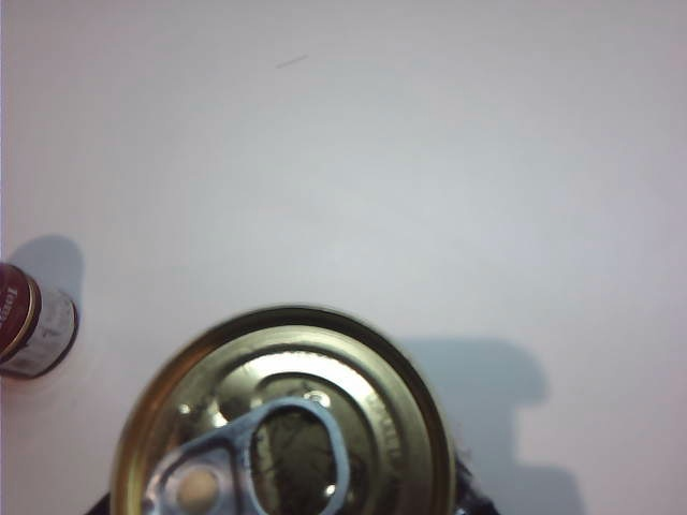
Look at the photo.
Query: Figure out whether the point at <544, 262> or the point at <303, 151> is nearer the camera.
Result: The point at <544, 262>
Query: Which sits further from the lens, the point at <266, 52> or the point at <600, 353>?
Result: The point at <266, 52>
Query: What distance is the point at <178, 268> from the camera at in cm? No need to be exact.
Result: About 28 cm
